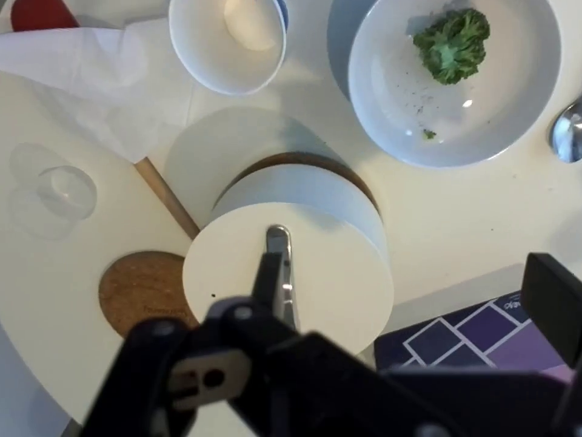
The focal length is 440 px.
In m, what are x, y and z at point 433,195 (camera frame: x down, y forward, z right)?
(-0.027, 0.497, 0.163)

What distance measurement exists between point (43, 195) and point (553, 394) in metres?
0.591

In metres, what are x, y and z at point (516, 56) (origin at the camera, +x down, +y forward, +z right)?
(-0.150, 0.400, 0.209)

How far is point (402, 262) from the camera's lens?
549 mm

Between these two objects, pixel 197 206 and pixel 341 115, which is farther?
pixel 197 206

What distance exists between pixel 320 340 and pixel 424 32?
38.2cm

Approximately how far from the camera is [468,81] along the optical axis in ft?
1.390

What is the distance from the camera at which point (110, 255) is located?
0.591 meters

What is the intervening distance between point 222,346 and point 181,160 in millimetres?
427

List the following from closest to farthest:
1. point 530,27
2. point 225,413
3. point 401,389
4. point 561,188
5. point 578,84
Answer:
point 401,389 → point 530,27 → point 578,84 → point 561,188 → point 225,413

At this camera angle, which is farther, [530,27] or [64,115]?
[64,115]

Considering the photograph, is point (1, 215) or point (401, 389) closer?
point (401, 389)

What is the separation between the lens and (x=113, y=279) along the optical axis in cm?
60.6

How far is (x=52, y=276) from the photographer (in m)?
0.623

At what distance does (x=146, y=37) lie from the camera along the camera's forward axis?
44.7 cm

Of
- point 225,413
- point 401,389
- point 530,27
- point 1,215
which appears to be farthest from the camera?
point 225,413

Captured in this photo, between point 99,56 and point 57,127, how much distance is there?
10.4 cm

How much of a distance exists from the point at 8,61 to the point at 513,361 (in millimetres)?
615

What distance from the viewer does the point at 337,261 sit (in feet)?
1.326

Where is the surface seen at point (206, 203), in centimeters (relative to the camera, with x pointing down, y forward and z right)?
(-1.8, 54.0, -10.1)

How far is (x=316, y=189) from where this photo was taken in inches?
16.04

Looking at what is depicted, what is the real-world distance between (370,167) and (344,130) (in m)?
0.053

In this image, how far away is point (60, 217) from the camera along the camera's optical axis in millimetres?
571
